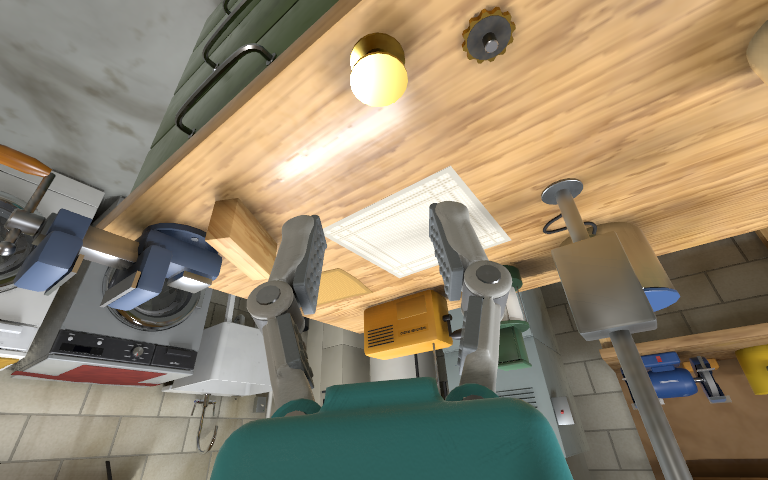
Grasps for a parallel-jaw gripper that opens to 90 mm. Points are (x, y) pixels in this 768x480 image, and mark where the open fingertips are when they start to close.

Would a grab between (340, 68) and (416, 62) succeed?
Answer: Yes

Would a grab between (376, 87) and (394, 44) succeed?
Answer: No

